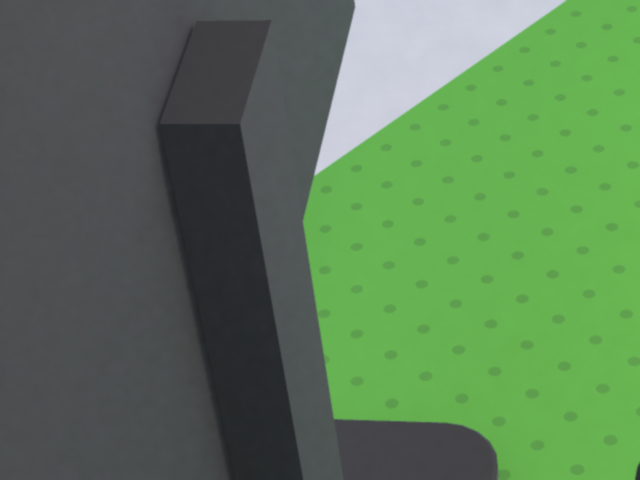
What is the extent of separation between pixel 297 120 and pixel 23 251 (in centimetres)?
33.1

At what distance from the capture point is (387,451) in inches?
31.77

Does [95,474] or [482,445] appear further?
[482,445]

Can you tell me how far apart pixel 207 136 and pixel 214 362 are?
0.318 feet

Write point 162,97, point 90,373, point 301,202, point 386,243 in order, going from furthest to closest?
point 386,243, point 301,202, point 162,97, point 90,373

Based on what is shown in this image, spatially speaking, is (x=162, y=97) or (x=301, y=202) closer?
(x=162, y=97)

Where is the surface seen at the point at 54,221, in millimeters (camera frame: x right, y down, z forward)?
(-67, -5, 464)

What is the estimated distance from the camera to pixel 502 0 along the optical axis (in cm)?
268.9

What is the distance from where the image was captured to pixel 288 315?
620mm

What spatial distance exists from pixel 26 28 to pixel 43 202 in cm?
4.4

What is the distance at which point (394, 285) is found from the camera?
0.905 m

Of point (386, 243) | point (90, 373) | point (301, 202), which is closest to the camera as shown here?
point (90, 373)

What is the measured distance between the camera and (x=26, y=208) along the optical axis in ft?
1.455

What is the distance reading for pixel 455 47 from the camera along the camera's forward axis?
261.1 cm

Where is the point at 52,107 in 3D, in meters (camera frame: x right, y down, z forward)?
(-0.067, -0.033, 0.461)

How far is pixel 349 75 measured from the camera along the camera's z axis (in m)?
2.588

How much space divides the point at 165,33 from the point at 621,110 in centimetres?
47.8

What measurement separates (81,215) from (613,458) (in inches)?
15.14

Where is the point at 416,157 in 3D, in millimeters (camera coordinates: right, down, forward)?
(52, -44, 980)

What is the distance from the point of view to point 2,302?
0.428 m

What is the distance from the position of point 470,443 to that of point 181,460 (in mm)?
244

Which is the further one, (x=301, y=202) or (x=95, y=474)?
(x=301, y=202)

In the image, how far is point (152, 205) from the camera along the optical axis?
0.551m
